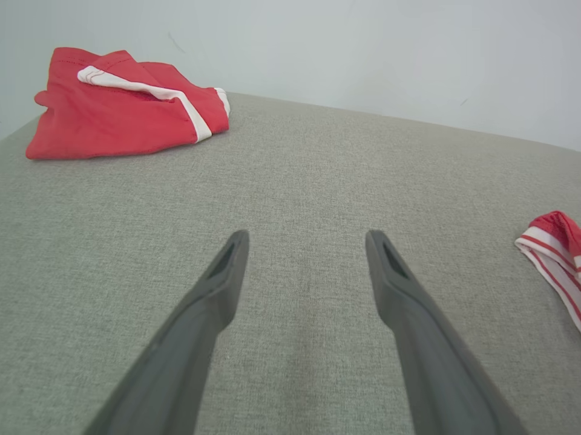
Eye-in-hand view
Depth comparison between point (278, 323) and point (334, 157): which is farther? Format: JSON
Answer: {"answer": "point (334, 157)"}
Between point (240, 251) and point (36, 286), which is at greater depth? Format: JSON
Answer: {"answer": "point (36, 286)"}
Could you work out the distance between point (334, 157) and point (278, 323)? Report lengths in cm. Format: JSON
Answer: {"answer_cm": 17.5}
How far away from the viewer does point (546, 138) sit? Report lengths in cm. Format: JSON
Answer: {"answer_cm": 60.5}
